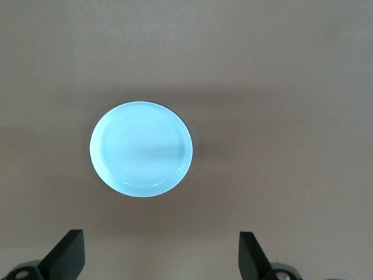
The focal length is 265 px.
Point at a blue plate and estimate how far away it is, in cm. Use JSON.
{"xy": [141, 148], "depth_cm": 49.3}
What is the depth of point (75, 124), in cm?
47.4
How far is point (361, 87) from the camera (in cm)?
49.4
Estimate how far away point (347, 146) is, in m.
0.53
